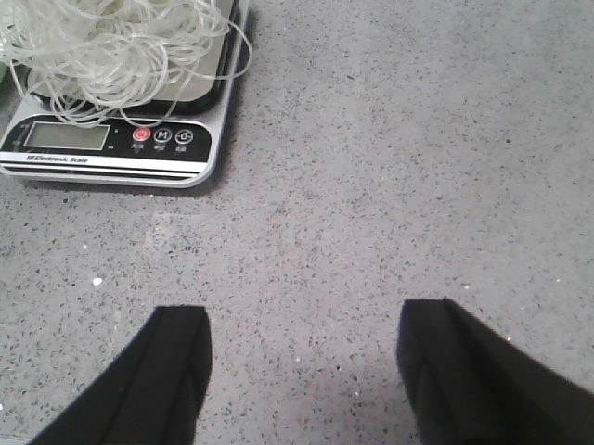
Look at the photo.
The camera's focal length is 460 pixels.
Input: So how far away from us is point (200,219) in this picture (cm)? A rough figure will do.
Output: 30
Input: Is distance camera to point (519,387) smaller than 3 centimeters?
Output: No.
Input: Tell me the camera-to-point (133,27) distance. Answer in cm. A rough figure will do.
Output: 31
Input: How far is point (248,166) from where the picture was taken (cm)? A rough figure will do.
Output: 32
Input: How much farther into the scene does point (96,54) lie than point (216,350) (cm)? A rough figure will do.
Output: 4
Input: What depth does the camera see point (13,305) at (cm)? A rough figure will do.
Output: 27
